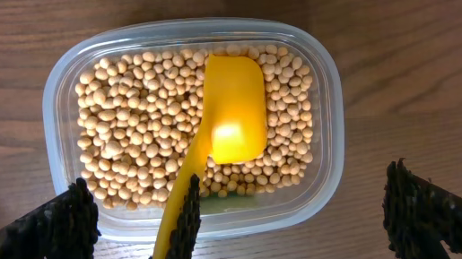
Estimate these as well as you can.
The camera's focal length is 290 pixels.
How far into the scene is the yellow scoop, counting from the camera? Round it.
6 in.
